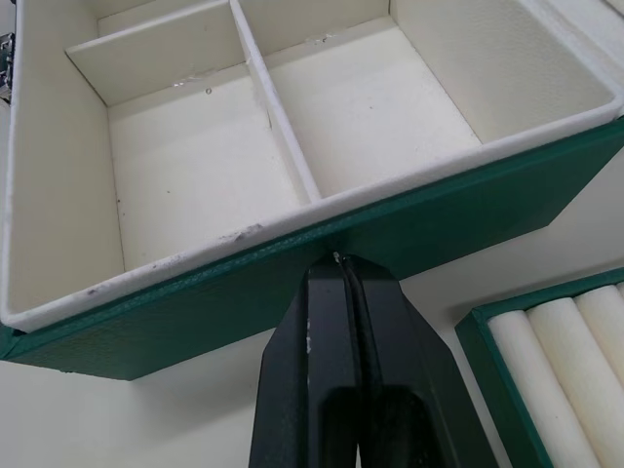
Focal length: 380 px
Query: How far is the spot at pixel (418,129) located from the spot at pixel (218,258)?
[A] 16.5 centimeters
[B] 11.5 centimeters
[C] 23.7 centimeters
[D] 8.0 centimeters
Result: [B] 11.5 centimeters
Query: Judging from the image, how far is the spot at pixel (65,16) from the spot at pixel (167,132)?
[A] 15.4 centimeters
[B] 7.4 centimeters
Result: [B] 7.4 centimeters
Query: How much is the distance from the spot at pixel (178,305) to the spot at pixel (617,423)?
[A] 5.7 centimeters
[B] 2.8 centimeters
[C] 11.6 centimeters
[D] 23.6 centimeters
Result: [C] 11.6 centimeters
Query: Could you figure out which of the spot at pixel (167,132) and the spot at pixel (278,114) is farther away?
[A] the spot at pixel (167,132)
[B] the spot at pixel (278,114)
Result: [A] the spot at pixel (167,132)
